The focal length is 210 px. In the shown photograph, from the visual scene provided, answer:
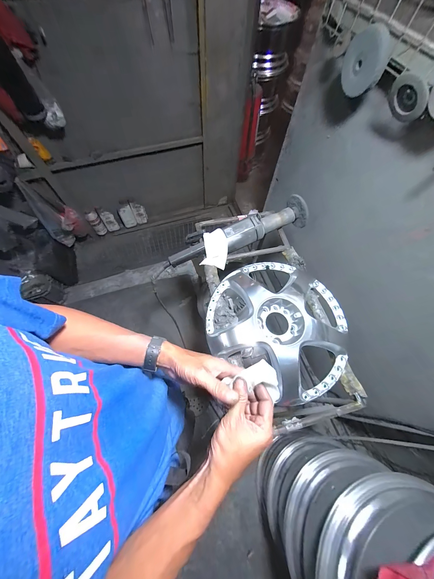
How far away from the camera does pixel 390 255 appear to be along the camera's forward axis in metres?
0.628

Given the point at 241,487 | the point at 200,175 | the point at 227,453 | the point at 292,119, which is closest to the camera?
the point at 227,453

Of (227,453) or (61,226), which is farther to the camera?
(61,226)

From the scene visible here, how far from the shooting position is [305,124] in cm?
77.3

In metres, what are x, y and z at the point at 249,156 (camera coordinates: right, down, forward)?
(0.224, -0.910, 1.419)

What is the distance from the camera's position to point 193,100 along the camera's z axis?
3.780 ft

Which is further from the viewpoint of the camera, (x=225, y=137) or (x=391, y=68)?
(x=225, y=137)

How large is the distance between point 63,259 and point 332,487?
166.0 cm

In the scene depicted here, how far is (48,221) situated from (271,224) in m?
1.258

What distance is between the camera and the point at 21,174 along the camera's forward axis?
1.013 meters

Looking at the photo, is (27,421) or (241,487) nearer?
(27,421)

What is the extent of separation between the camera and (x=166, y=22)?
2.796 ft

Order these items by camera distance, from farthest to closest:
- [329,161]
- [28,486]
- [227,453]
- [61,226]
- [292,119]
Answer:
[61,226], [292,119], [329,161], [227,453], [28,486]

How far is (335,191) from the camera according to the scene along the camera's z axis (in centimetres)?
73.8

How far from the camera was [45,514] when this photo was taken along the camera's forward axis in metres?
0.153

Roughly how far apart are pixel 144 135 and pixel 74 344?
1.548 meters

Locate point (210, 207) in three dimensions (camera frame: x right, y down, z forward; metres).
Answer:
(-0.050, -0.656, 1.653)

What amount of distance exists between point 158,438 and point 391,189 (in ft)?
2.681

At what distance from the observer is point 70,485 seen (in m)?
0.178

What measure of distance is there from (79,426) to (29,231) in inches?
55.67

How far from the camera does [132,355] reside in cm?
35.1

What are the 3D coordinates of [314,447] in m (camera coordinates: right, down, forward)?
(0.405, 0.660, 0.861)

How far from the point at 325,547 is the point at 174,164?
1.745 meters
